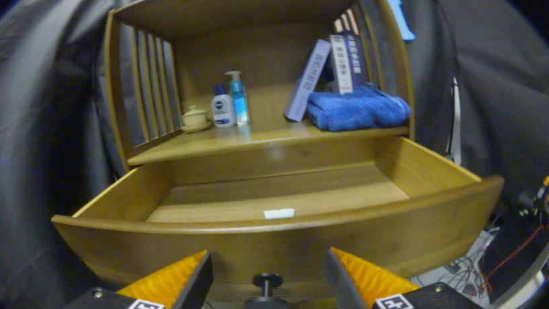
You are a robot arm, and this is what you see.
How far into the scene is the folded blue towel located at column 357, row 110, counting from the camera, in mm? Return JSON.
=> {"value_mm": 337}
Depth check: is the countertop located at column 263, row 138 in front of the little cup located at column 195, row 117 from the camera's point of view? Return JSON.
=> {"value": true}
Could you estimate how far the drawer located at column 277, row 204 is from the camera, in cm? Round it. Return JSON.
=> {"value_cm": 38}
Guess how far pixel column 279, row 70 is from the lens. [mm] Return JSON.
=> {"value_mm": 644}
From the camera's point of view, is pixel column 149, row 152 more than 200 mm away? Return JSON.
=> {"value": true}
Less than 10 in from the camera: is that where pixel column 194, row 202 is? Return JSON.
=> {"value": false}
